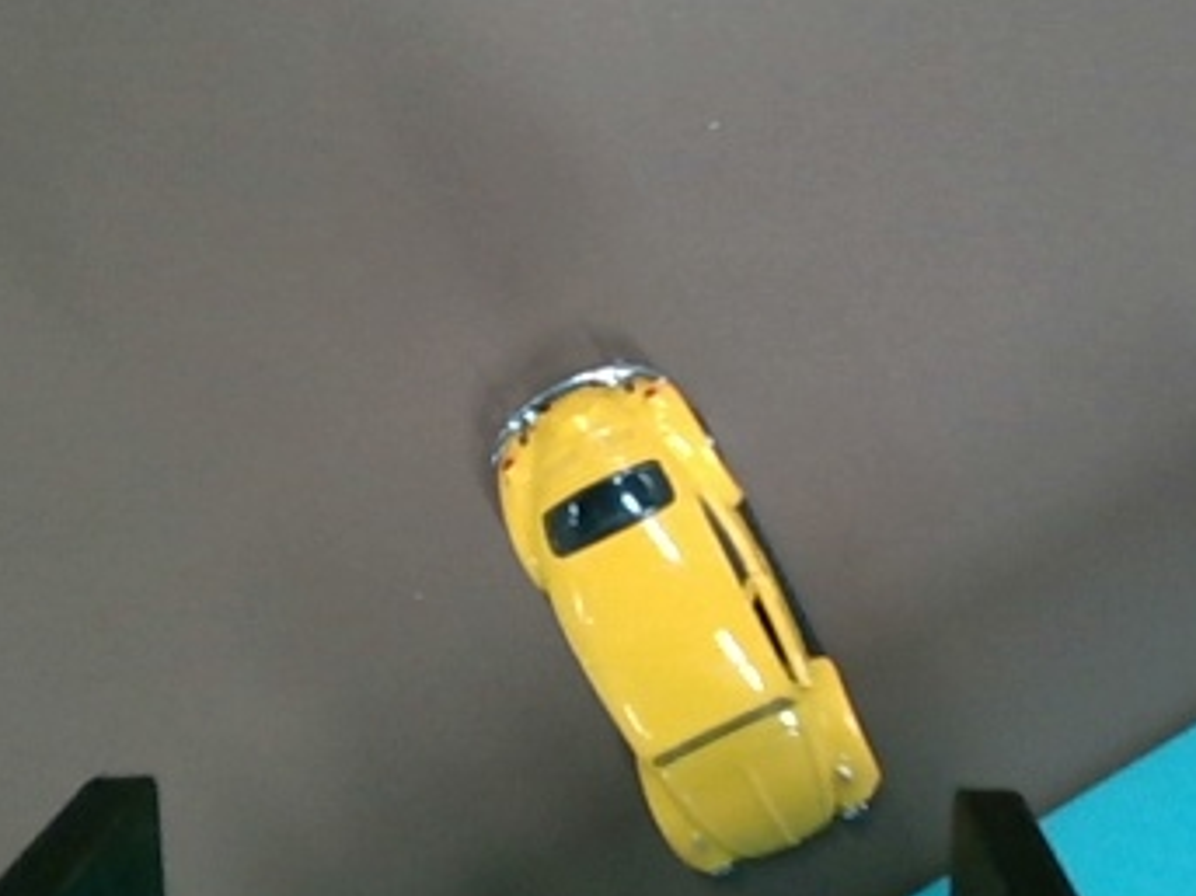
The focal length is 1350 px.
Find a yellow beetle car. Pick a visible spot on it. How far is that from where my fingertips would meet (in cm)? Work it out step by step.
Where the fingertips would meet: at (568, 817), depth ≈ 16.4 cm
Yellow beetle car: at (629, 521), depth ≈ 26.1 cm
Ahead = object depth - fingertip depth = 26.1 - 16.4 = 9.7 cm
Right of the fingertips ≈ 0.5 cm
Down from the fingertips ≈ -2.2 cm
Distance = sqrt(ahead^2 + right^2 + down^2) = sqrt(9.7^2 + 0.5^2 + (-2.2)^2) = 10.0 cm
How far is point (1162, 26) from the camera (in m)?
0.277
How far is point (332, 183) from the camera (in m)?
0.283
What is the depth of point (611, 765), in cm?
29.8
